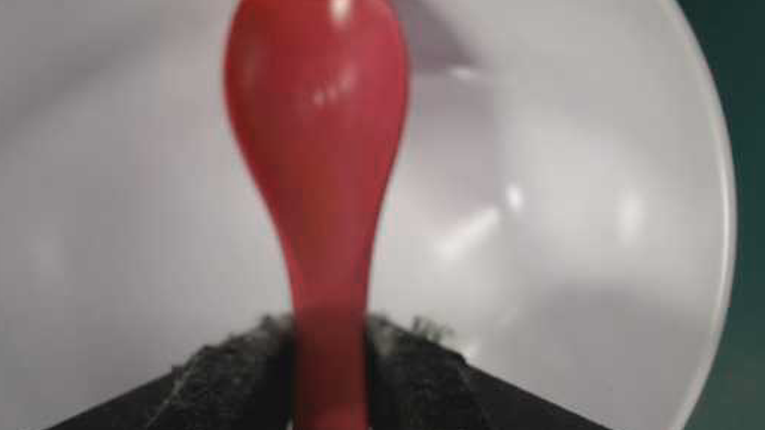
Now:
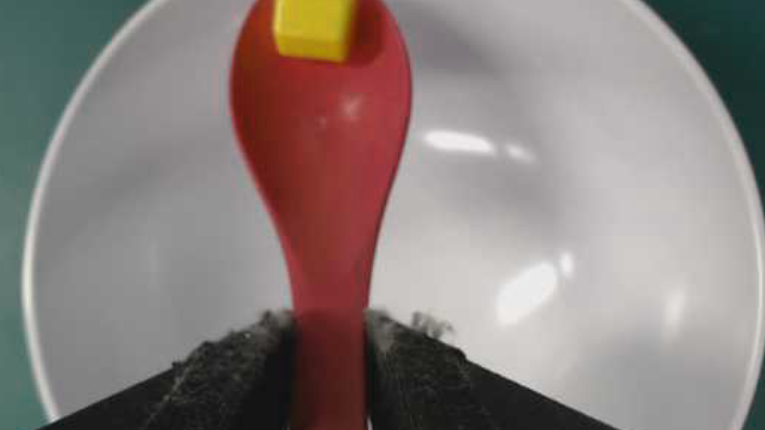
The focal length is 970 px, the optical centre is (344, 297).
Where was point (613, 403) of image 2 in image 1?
[566, 351]
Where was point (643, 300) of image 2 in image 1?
[595, 239]
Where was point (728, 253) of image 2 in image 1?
[685, 194]
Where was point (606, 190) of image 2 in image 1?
[552, 117]
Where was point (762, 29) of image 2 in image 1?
out of view
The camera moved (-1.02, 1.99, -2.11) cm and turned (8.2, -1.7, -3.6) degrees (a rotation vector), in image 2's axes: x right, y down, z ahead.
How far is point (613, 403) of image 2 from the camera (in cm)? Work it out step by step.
In image 1: (566, 351)
Lens distortion: small
Corrected for the turn = (566, 351) rotated by (-8.2, 1.7, 3.6) degrees = (593, 508)
Parallax in y = 508 − 403 = 105 px
Pixels from centre = 508 − 297 = 211 px
Depth = (focal length × move down − pixels from centre × move ahead) / parallax = (970 × 1.99 − 211 × (-2.11)) / 105 = (1930.3 − (-445.21)) / 105 = 2375.51 / 105 = 22.6 cm
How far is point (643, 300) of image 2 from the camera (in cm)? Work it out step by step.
In image 1: (595, 239)
Lens distortion: small
Corrected for the turn = (595, 239) rotated by (-8.2, 1.7, 3.6) degrees = (626, 395)
Parallax in y = 395 − 300 = 95 px
Pixels from centre = 395 − 297 = 98 px
Depth = (focal length × move down − pixels from centre × move ahead) / parallax = (970 × 1.99 − 98 × (-2.11)) / 95 = (1930.3 − (-206.78)) / 95 = 2137.08 / 95 = 22.5 cm
